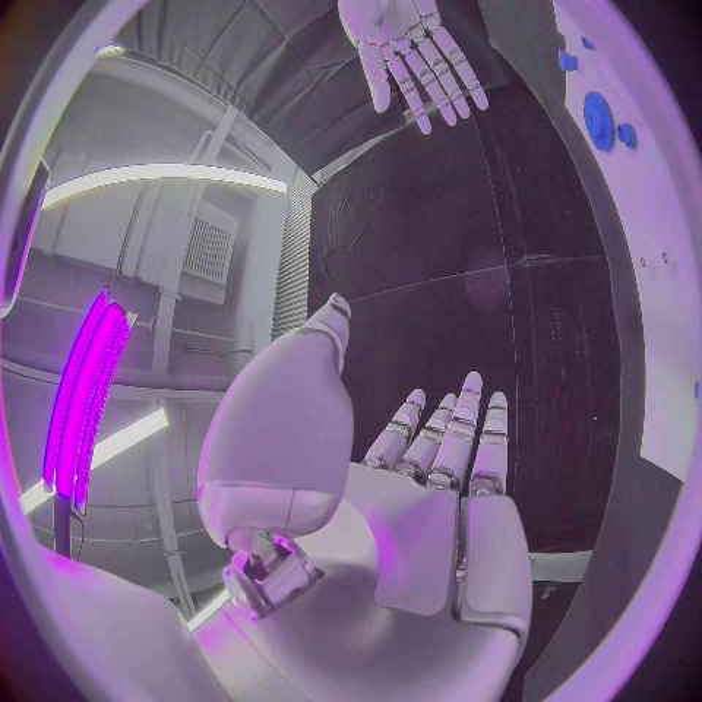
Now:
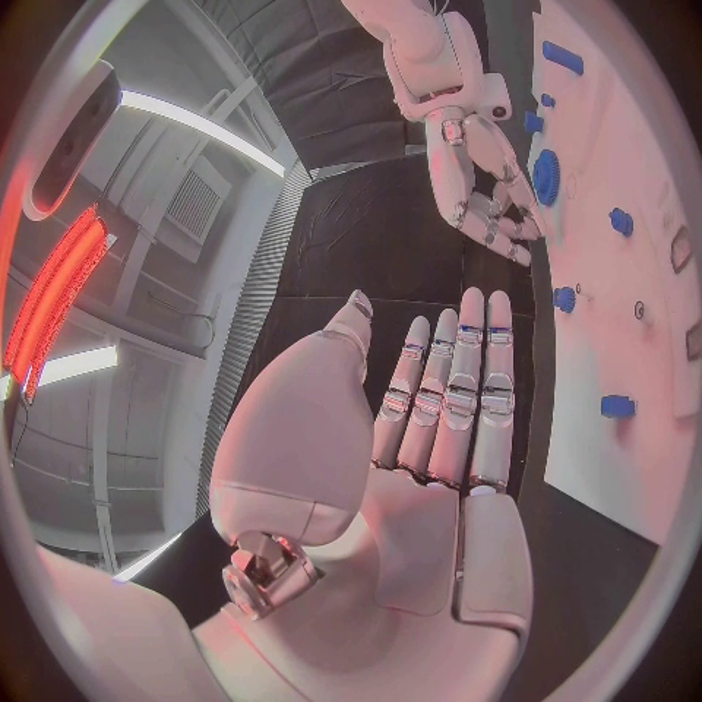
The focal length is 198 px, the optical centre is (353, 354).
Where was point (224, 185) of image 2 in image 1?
[232, 220]
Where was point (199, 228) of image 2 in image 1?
[219, 270]
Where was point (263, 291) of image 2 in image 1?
[295, 310]
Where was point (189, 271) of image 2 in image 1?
[218, 313]
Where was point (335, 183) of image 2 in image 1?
[342, 179]
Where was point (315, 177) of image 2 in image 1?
[319, 180]
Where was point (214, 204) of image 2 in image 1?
[227, 242]
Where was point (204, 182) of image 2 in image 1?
[211, 225]
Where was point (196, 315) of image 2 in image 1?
[234, 351]
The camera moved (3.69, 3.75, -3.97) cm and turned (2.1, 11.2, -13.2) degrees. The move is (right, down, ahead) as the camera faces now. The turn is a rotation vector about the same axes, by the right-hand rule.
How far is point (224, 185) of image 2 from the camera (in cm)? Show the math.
In image 1: (232, 220)
Lens distortion: too large to triangulate
Depth ≈ 165.4 cm
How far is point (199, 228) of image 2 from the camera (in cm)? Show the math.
In image 1: (219, 270)
Lens distortion: too large to triangulate
Depth ≈ 148.5 cm
